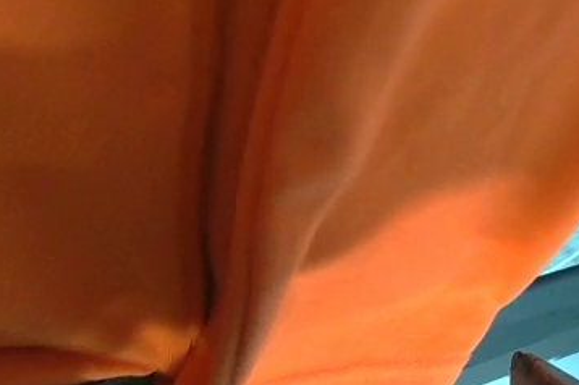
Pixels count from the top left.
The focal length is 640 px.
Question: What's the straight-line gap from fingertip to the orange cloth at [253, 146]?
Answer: 0.073 m.

